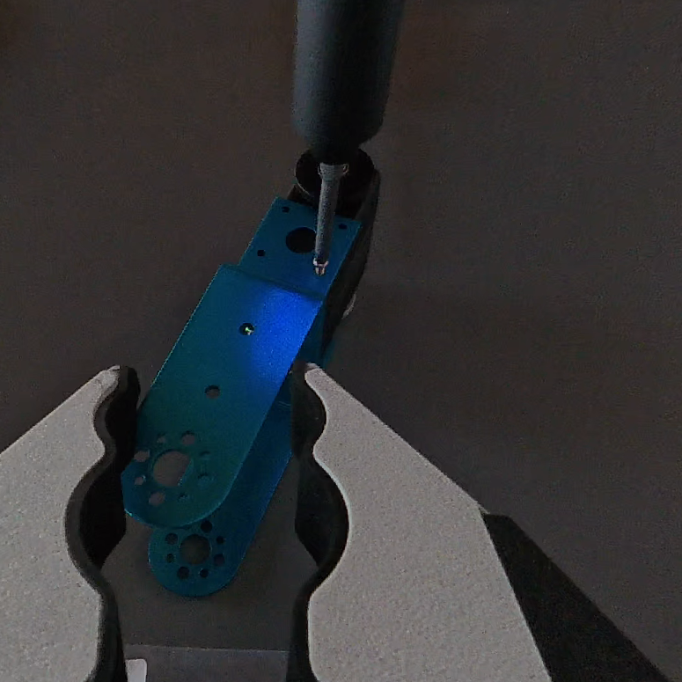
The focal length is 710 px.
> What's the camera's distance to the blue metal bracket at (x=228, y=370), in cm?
14.8 cm
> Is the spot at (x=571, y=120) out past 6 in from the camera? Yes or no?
yes
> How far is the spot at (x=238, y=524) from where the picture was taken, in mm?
171 mm
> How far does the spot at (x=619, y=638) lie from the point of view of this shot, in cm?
7.9 cm
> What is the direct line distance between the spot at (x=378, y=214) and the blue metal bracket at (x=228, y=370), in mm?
116 mm
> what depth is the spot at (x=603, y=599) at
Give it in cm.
18.6 cm
